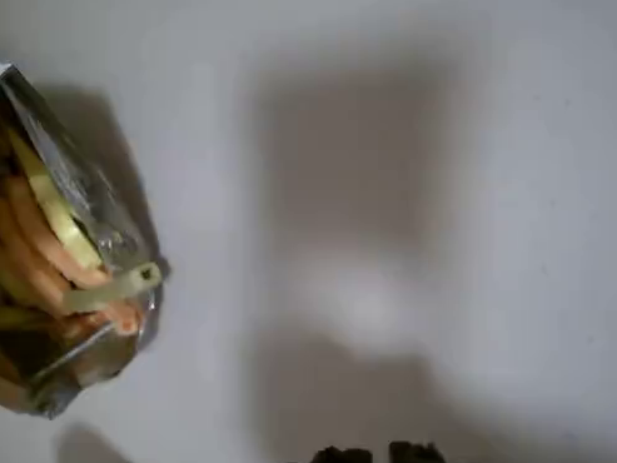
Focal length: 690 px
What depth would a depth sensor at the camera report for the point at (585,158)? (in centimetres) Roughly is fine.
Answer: Estimated at 12 centimeters.
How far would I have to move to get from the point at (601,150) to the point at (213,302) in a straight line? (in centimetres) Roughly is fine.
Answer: It's about 12 centimeters.
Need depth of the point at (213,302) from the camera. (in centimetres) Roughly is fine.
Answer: The depth is 19 centimeters.
